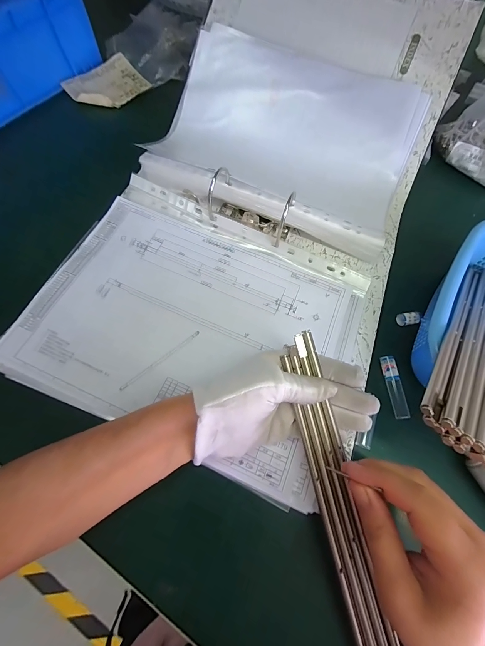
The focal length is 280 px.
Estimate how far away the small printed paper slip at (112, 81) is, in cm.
42.4
